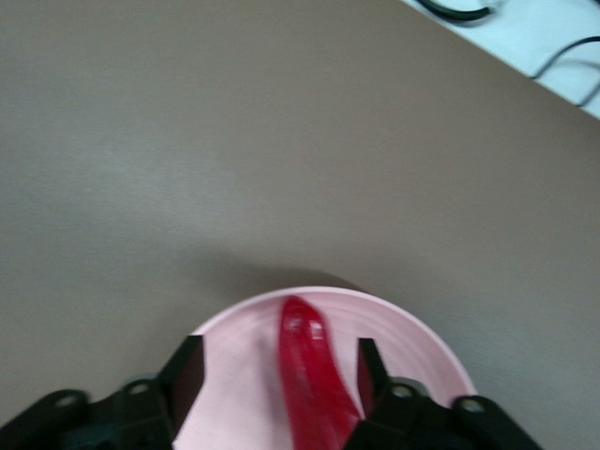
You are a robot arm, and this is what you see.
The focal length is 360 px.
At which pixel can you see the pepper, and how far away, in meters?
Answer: (x=314, y=370), 0.191 m
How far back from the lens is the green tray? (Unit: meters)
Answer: I don't see a green tray.
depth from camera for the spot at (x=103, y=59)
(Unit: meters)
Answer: I'd say 0.226 m.
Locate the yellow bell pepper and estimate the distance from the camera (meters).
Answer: I'd need a view that shows the yellow bell pepper, and this one doesn't.
